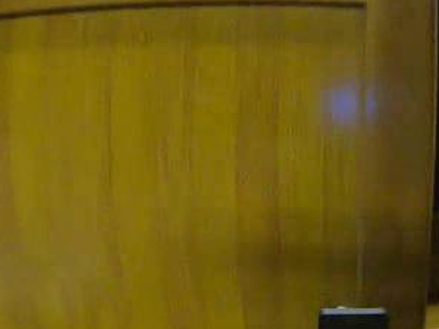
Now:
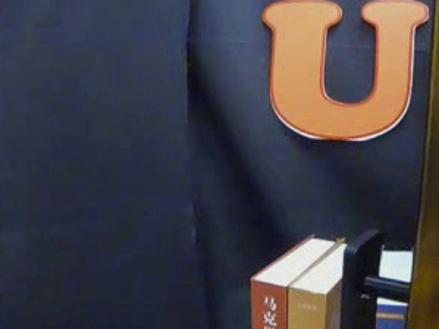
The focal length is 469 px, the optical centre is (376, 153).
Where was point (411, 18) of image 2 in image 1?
hidden
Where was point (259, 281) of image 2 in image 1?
out of view
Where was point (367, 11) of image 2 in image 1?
hidden
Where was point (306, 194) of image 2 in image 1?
out of view
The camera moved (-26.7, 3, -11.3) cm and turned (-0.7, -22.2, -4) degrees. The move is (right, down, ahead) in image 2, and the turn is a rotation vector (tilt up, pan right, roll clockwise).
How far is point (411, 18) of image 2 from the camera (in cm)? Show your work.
In image 1: hidden, so can't triangulate
Depth by eye: about 74.4 cm
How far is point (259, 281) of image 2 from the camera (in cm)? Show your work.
In image 1: out of view, so can't triangulate
Depth by eye: about 39.9 cm
